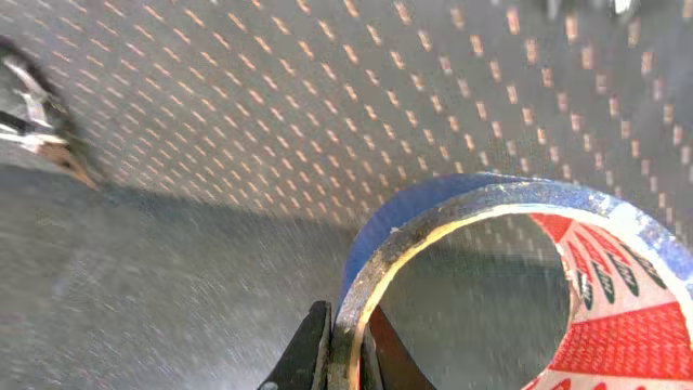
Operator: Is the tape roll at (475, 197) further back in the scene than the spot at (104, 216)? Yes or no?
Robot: no
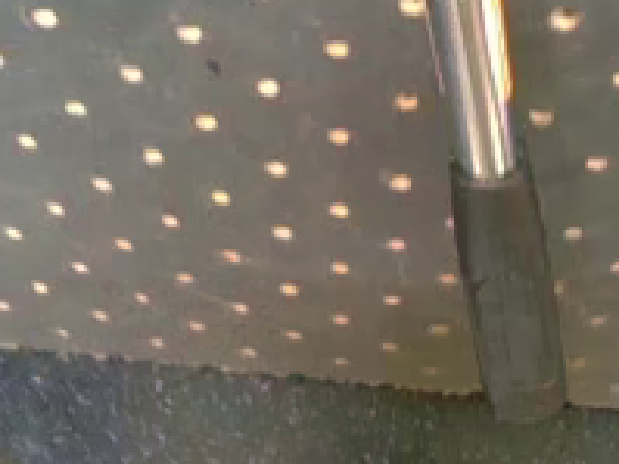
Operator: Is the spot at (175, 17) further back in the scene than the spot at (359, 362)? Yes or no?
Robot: no
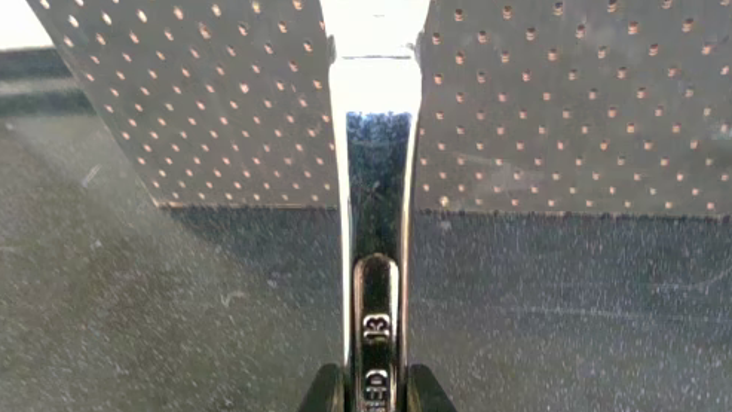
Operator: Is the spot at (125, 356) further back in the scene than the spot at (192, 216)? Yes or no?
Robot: no
